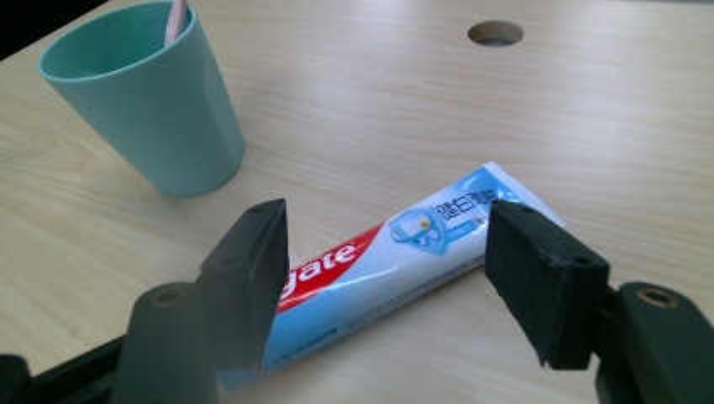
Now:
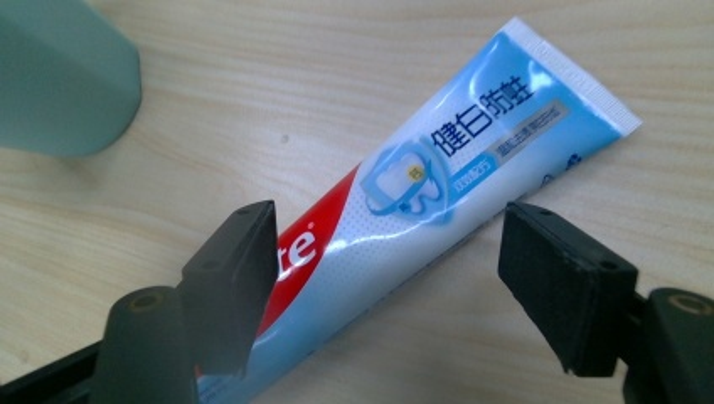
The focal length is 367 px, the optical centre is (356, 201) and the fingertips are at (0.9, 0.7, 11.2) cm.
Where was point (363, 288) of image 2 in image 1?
[382, 285]
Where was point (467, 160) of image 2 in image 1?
[457, 223]
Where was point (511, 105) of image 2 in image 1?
[486, 201]
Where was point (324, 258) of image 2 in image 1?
[359, 260]
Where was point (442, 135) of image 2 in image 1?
[443, 208]
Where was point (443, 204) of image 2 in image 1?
[441, 243]
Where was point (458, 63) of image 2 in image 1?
[455, 178]
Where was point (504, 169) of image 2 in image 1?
[480, 230]
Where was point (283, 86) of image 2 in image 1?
[340, 178]
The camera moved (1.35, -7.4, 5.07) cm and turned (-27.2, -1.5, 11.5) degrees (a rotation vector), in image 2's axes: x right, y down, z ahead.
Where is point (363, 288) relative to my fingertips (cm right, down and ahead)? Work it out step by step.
Same point in image 1: (382, 285)
Lens distortion: small
With the camera's turn undone = (382, 285) rotated by (27.2, 1.5, -11.5) degrees = (391, 100)
Disparity in y = 100 - 288 = -188 px
Pixels from centre = 100 - 201 = -101 px
Depth = (focal length · move down - pixels from centre · move ahead) / disparity = (367 · (-7.4) - (-101) · 5.07) / (-188) = (-2715.8 - (-512.07)) / (-188) = -2203.73 / (-188) = 11.7 cm
Right of the camera = (x - centre x) · depth / focal length = (363 - 356) · 11.7 / 367 = 0.2 cm
Down from the camera = (y - centre y) · depth / focal length = (288 - 201) · 11.7 / 367 = 2.8 cm
Offset = (right, down, depth) - fingertips = (0.2, 2.8, 11.7) - (0.9, 0.7, 11.2) = (-0.7, 2.1, 0.5) cm
If I closed now, would that point be between the fingertips? no
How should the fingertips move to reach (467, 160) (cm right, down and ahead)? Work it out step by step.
Same point in image 1: (457, 223)
Lens distortion: small
With the camera's turn undone = (457, 223) rotated by (27.2, 1.5, -11.5) degrees = (462, 15)
Disparity in y = 15 - 160 = -145 px
Pixels from centre = 15 - 201 = -186 px
Depth = (focal length · move down - pixels from centre · move ahead) / disparity = (367 · (-7.4) - (-186) · 5.07) / (-145) = (-2715.8 - (-943.02)) / (-145) = -1772.78 / (-145) = 12.2 cm
Right of the camera = (x - centre x) · depth / focal length = (467 - 356) · 12.2 / 367 = 3.7 cm
Down from the camera = (y - centre y) · depth / focal length = (160 - 201) · 12.2 / 367 = -1.4 cm
Offset = (right, down, depth) - fingertips = (3.7, -1.4, 12.2) - (0.9, 0.7, 11.2) = (2.8, -2.1, 1.0) cm
If I closed now, would that point be between the fingertips? no
